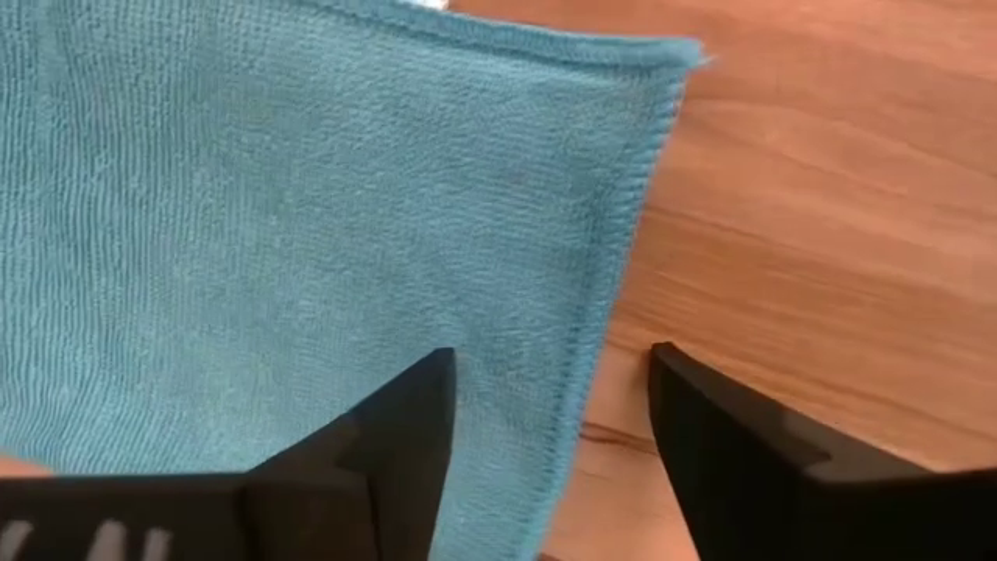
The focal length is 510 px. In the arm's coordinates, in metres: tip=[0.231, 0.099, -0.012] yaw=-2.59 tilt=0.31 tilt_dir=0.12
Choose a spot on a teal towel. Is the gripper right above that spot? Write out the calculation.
Teal towel: pixel (323, 181)
Going straight down, the gripper lands at: (557, 368)
Error right in the image ≈ -0.053 m
Error up in the image ≈ 0.040 m
Image right, in the arm's axes = (cos(yaw), sin(yaw)) = (cos(-2.59), sin(-2.59)) = (-0.852, -0.524)
Image up, in the arm's axes = (-sin(yaw), cos(yaw)) = (0.524, -0.852)
Move = error right * image right + error up * image up = -0.053 * (-0.852, -0.524) + 0.040 * (0.524, -0.852) = (0.066, -0.006) m
Target = tip + move = (0.231, 0.099) + (0.066, -0.006) = (0.297, 0.093) m
Distance to move = sqrt(0.066^2 + (-0.006)^2) = 0.066 m
Lined up (within 0.02 m)? 0.066 >= 0.02, so no
